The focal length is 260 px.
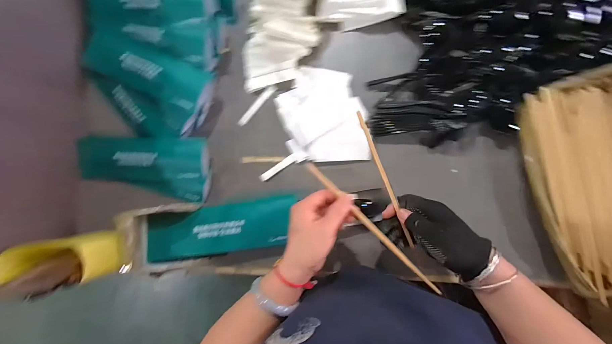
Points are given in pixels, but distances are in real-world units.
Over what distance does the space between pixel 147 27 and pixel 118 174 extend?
30.6cm

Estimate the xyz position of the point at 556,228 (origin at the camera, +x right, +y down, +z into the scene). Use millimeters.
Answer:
(364, 82, 384)

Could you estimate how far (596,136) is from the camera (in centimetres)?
37.0

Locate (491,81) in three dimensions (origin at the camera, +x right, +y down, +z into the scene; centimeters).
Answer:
(29.9, -14.5, 42.5)

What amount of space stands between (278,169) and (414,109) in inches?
9.95

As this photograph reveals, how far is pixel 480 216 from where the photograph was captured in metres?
0.438

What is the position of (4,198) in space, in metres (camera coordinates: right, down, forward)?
(-0.569, 0.050, 0.498)

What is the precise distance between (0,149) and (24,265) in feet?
0.673

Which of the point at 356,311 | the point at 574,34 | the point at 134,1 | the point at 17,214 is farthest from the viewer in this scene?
the point at 17,214

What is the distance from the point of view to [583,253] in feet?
1.211

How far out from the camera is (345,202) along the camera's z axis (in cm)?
33.4

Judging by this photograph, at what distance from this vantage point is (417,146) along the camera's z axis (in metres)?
0.453

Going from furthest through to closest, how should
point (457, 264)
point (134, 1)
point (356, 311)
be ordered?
1. point (134, 1)
2. point (457, 264)
3. point (356, 311)

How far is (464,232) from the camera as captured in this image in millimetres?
338

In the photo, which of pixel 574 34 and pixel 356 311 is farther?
pixel 574 34

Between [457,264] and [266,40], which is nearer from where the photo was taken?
[457,264]

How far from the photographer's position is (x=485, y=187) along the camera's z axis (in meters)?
0.439

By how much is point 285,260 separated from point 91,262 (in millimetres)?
307

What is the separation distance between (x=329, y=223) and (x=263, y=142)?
0.781 feet

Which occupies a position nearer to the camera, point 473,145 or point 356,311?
point 356,311

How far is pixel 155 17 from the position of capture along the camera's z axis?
18.74 inches

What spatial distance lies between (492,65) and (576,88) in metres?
0.111

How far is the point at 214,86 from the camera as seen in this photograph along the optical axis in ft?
1.601
